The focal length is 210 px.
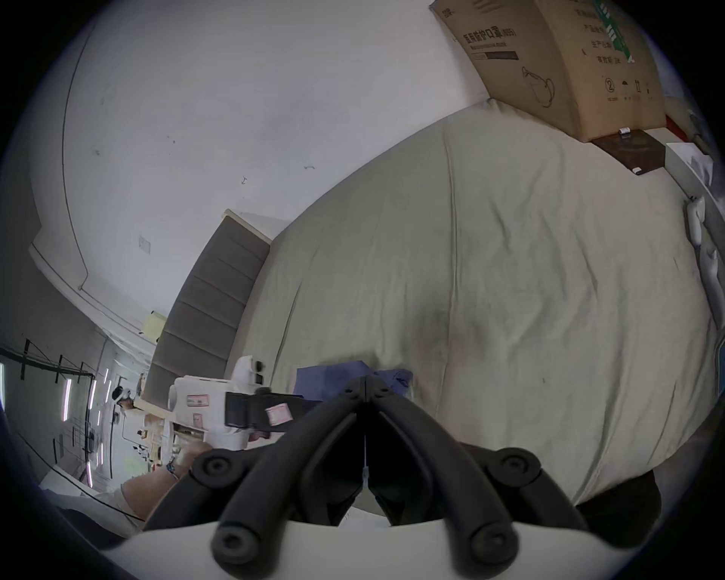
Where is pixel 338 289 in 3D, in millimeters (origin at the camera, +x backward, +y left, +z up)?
(-527, 58, 4)

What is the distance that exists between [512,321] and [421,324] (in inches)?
5.54

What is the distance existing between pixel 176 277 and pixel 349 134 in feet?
7.515

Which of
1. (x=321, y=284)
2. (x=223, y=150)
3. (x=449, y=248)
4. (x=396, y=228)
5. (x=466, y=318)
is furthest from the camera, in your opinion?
(x=223, y=150)

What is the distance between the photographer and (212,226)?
49.31 inches

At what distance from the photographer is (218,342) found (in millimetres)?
859

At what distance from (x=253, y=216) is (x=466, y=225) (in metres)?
1.271

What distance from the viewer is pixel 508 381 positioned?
0.207m

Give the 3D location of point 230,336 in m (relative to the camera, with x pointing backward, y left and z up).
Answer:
(-0.922, 0.658, -0.230)

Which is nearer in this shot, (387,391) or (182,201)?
(387,391)

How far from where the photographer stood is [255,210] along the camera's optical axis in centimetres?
116.9

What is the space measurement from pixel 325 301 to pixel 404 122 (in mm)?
843

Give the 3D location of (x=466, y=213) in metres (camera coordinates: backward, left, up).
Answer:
(-0.377, -0.208, 0.154)

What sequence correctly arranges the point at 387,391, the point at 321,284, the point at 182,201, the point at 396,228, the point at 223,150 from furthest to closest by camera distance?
the point at 182,201 → the point at 223,150 → the point at 321,284 → the point at 396,228 → the point at 387,391

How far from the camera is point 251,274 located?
113.8 cm

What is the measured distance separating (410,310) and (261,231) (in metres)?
1.287

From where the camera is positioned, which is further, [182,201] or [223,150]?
[182,201]

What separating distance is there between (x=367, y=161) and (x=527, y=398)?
1.070 meters

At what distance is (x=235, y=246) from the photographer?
110.6cm

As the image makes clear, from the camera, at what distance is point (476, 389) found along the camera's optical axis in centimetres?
22.8

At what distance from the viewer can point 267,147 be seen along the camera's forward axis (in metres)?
0.847

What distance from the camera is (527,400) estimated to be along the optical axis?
0.180m

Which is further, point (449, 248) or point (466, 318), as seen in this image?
point (449, 248)
